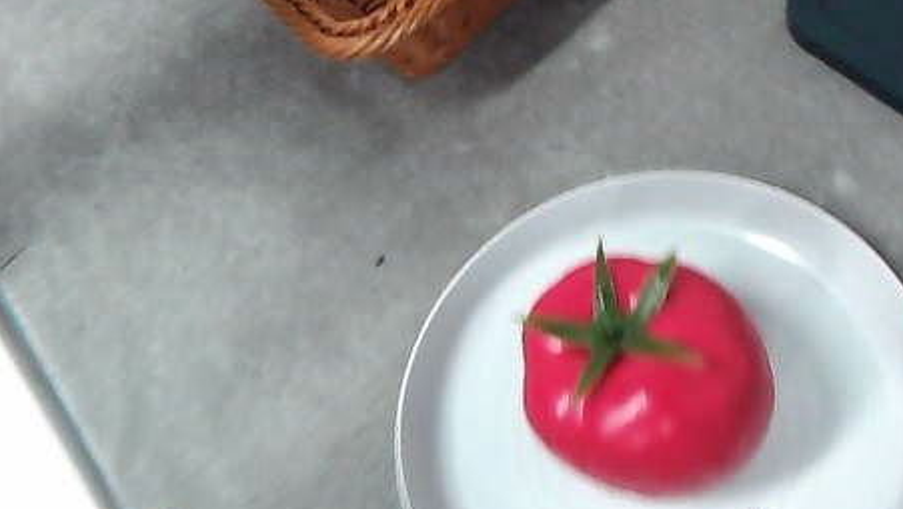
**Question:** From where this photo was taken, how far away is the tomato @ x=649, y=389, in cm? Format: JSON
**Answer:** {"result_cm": 26.6}

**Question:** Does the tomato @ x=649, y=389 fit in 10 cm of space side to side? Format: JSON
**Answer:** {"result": true}

